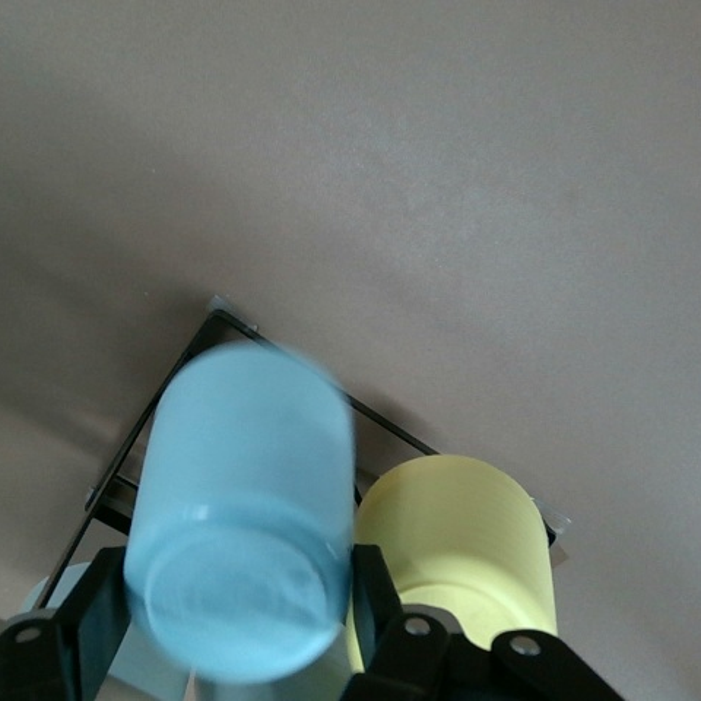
The vertical component of the light blue cup at (x=240, y=511)'s offset from the gripper axis, in the wrist image, is 0.03 m up.
The depth of the light blue cup at (x=240, y=511) is 0.14 m.
